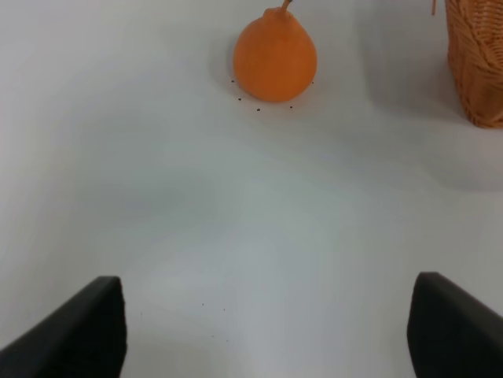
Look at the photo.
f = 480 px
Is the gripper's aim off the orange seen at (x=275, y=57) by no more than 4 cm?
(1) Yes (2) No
(1)
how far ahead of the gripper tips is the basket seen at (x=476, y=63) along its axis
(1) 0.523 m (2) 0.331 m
(2)
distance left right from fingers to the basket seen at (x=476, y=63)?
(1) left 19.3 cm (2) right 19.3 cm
(2)
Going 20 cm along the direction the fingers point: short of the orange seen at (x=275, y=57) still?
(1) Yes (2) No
(1)
